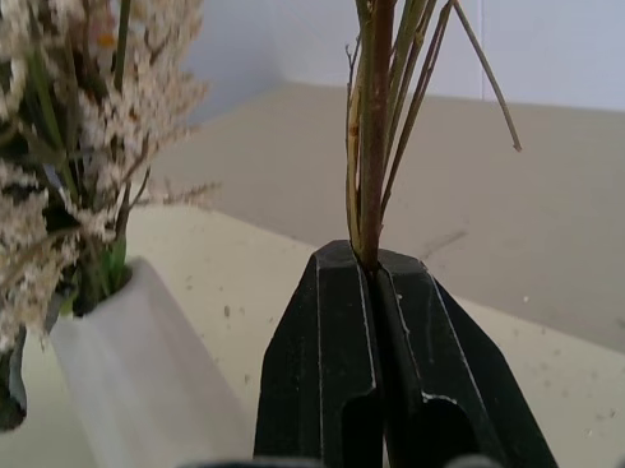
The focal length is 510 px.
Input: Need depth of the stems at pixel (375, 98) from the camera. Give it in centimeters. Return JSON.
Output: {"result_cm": 7.4}
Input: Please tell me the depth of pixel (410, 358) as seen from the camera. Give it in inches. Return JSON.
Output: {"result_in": 2.5}
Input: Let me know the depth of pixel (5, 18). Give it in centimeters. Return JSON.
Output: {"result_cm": 12.1}
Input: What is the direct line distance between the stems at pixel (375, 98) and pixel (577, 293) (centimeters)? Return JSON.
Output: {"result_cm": 35.5}
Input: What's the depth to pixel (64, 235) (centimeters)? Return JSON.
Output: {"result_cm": 15.9}
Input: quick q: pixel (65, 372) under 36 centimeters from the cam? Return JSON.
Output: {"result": true}
